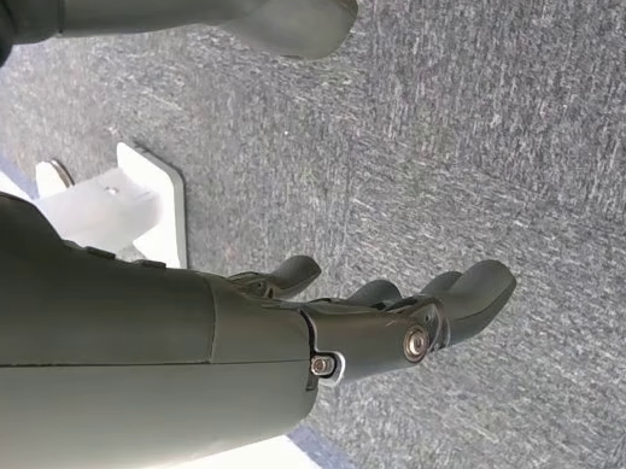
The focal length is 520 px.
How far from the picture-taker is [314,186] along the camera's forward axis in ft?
3.011

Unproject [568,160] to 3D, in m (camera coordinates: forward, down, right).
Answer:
(0.569, -0.085, 0.294)

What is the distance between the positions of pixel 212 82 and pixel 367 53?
0.419 m

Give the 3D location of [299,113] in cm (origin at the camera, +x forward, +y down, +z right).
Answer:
(89.0, -20.6, -2.0)

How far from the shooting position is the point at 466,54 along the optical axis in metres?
0.626

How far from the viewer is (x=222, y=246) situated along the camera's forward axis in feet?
4.013

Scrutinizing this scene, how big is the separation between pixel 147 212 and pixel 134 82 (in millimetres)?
318

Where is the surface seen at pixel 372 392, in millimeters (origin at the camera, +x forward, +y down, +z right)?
(972, 297, 113)

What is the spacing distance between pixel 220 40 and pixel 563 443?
35.07 inches

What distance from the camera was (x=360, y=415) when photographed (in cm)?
101.9

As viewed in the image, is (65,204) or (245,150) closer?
(245,150)

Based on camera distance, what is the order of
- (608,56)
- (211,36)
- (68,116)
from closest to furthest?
1. (608,56)
2. (211,36)
3. (68,116)

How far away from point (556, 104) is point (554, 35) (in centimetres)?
7.4

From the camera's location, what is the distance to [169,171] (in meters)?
1.264

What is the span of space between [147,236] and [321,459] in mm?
708

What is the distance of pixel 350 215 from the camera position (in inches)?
34.26

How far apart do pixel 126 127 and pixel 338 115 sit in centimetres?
79.3

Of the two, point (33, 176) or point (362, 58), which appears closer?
point (362, 58)

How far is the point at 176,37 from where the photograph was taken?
1.103 metres

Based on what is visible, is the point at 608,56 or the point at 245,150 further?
the point at 245,150

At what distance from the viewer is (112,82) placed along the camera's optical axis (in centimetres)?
139.0

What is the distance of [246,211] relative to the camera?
3.609 feet

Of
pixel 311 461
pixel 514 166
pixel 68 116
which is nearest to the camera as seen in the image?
pixel 514 166
